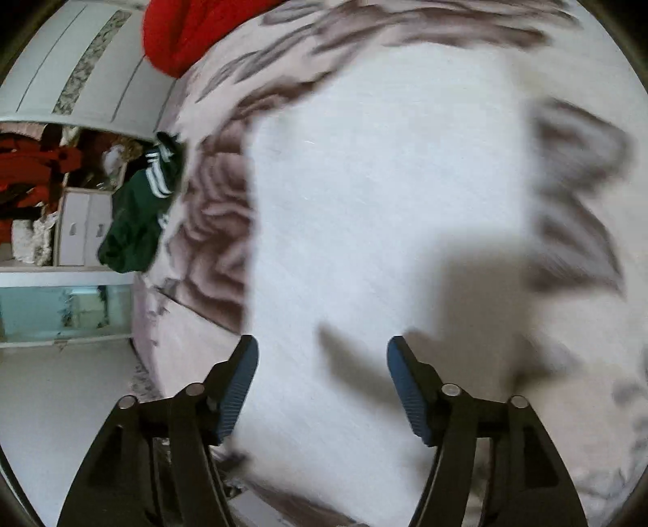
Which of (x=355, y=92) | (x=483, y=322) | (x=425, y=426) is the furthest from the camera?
(x=355, y=92)

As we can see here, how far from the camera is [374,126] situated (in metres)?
0.117

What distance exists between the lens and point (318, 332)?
0.142 metres

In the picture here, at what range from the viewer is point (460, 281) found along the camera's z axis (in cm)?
9.6

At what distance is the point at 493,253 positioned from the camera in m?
0.087

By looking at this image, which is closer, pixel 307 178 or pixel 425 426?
pixel 425 426

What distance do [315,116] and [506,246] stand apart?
0.452 feet

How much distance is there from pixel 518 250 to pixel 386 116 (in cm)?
9.6

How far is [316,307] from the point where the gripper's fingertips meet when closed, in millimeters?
23

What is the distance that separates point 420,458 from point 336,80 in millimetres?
240

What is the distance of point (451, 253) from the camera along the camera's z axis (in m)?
0.097

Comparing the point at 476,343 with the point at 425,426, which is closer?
the point at 425,426

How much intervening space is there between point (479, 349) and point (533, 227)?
58 millimetres

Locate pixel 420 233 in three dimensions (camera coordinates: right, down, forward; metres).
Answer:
(0.044, -0.019, 0.105)

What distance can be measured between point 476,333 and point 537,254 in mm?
44

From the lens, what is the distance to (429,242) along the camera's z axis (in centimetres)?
10.3

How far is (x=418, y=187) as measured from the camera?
0.105 metres

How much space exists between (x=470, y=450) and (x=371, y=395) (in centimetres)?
8.2

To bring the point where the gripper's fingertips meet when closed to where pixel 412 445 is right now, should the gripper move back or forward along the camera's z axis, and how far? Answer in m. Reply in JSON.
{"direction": "back", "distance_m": 0.025}

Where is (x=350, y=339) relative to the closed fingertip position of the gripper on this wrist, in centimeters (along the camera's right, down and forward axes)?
(1.3, -0.2, 0.0)

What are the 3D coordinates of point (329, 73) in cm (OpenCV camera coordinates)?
(0.4, -14.5, 13.5)

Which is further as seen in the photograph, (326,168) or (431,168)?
(326,168)

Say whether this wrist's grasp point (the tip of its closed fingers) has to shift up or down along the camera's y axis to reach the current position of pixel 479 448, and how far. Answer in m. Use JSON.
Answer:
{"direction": "down", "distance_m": 0.051}

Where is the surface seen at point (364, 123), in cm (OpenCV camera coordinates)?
(2.3, -8.6, 12.0)

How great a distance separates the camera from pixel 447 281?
9.9cm

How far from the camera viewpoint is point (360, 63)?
120mm

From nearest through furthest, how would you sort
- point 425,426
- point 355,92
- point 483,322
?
point 425,426 < point 483,322 < point 355,92
